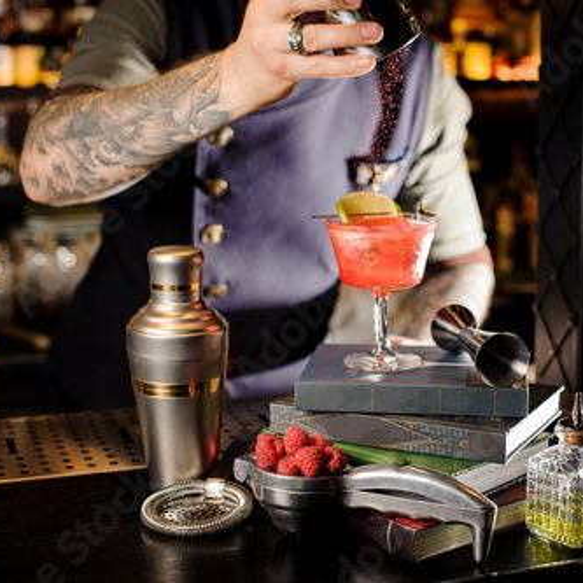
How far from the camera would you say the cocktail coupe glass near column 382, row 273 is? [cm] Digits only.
132.2
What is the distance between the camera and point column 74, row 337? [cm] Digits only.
194.9
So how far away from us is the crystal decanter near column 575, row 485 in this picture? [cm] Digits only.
117.5
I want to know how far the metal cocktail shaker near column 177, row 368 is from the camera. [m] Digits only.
1.263
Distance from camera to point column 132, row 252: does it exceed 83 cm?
yep
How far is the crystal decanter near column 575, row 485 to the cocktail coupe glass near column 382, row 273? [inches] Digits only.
10.7
